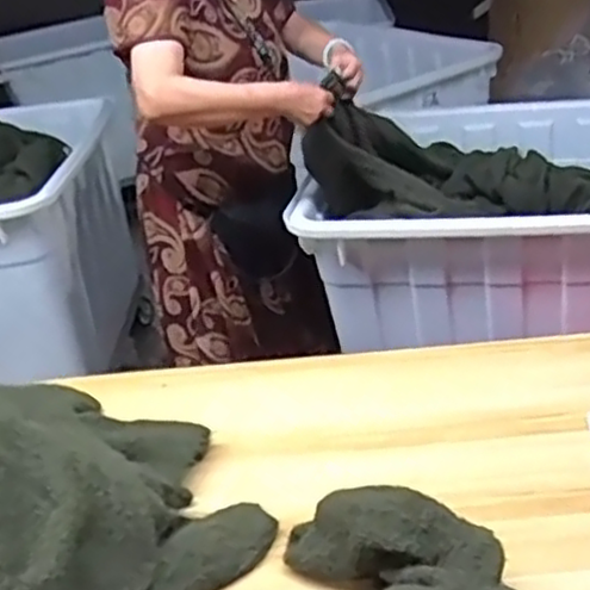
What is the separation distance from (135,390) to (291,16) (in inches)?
33.72

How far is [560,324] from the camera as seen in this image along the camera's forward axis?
5.010 ft

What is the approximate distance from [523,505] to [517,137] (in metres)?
1.319

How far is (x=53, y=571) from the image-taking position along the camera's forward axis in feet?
2.423

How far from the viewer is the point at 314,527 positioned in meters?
0.825

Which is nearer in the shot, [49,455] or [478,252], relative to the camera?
[49,455]

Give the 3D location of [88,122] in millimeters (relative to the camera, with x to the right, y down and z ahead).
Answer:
(-581, -497, 2479)

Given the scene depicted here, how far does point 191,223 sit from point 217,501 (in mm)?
735

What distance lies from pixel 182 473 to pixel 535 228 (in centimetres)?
73.9

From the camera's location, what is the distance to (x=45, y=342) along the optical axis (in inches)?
79.59

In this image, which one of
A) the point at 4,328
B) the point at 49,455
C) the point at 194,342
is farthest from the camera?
the point at 4,328

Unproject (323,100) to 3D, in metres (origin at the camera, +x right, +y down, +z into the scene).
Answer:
(0.055, -0.334, 1.408)

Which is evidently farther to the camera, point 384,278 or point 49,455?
point 384,278

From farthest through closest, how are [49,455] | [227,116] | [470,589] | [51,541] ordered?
1. [227,116]
2. [49,455]
3. [51,541]
4. [470,589]

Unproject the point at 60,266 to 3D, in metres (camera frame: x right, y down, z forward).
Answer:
(-0.525, -0.061, 1.949)

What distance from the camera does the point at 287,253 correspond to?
161.0 cm

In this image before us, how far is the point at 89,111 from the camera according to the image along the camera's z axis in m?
2.498

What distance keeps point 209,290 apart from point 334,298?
0.245 m

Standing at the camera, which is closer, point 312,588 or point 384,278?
point 312,588

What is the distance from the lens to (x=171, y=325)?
5.534ft

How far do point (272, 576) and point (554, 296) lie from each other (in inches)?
34.80

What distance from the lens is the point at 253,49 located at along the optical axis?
1494 millimetres

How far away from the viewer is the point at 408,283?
4.947 feet
